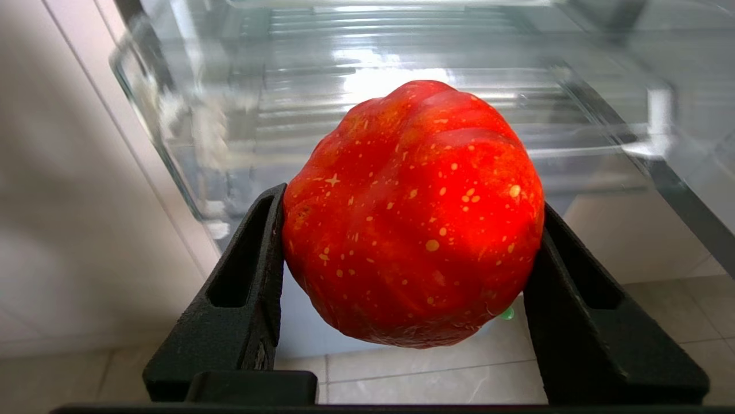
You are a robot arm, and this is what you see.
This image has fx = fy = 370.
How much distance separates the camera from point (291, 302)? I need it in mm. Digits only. 753
